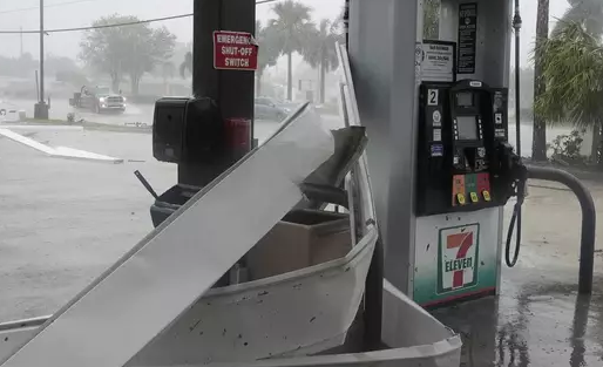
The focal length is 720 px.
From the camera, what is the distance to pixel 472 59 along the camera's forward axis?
4.84 meters

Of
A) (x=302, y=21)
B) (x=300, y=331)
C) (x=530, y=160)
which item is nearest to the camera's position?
(x=300, y=331)

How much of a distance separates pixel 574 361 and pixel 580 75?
970cm

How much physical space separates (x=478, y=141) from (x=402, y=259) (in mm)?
895

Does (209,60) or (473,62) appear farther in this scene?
(473,62)

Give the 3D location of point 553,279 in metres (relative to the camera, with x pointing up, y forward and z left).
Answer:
(-0.74, 5.60, -1.94)

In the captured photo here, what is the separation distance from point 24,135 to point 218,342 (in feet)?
52.4

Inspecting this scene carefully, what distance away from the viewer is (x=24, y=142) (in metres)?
16.1

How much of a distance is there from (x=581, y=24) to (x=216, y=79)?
1166cm

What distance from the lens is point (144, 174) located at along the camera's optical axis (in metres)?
11.7

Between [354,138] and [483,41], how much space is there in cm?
229

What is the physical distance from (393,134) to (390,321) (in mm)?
1215

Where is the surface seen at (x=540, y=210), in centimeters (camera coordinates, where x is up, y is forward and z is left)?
(-34, 921, -302)

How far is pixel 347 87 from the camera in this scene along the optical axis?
4.27 meters

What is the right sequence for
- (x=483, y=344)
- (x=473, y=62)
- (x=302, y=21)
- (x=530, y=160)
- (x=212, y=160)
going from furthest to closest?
(x=530, y=160) > (x=302, y=21) > (x=473, y=62) > (x=483, y=344) > (x=212, y=160)

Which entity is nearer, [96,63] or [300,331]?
[300,331]

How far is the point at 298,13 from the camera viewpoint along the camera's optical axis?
11.2 metres

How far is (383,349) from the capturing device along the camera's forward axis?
120 inches

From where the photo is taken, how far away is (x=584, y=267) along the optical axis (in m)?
5.09

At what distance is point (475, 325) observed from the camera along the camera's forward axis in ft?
14.3

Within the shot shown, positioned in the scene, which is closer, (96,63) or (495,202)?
(495,202)

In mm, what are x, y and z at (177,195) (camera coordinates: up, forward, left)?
(-55, 3418, 585)

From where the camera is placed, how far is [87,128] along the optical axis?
1927 centimetres
